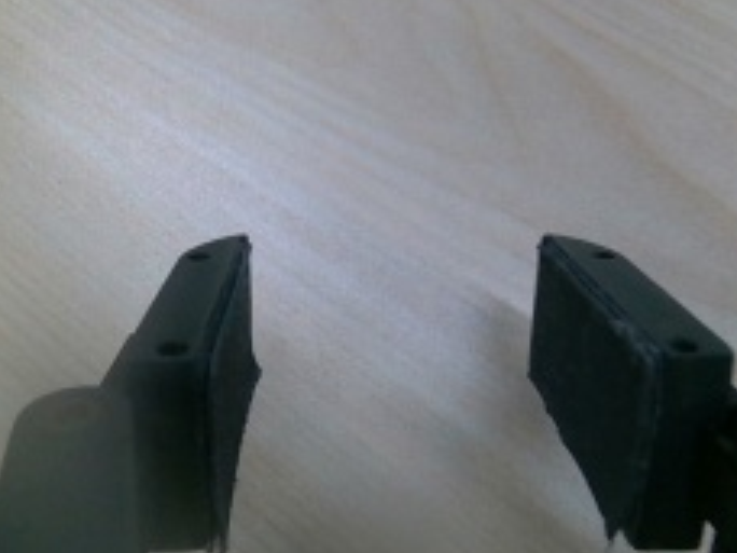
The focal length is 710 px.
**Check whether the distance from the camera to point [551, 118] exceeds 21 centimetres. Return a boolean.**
False

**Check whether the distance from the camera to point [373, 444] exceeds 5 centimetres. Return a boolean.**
True

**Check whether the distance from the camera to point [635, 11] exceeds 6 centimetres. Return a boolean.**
True

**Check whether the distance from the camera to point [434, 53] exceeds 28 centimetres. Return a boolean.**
False

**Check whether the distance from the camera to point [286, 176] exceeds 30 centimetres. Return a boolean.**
False

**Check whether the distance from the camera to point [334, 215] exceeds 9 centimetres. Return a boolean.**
True

